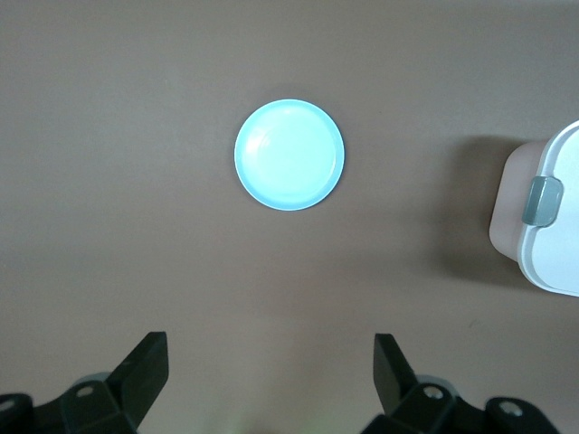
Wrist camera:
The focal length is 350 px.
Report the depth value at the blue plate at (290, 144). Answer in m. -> 0.601
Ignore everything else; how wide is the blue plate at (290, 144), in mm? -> 186
